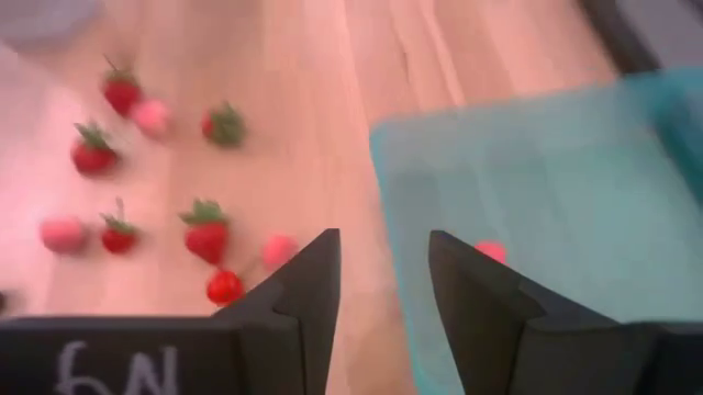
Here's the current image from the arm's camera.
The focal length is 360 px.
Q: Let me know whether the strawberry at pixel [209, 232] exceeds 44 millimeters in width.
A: no
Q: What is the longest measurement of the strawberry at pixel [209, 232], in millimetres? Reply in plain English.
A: That's around 46 millimeters.
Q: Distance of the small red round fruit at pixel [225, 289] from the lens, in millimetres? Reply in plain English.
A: 257 millimeters from the camera.
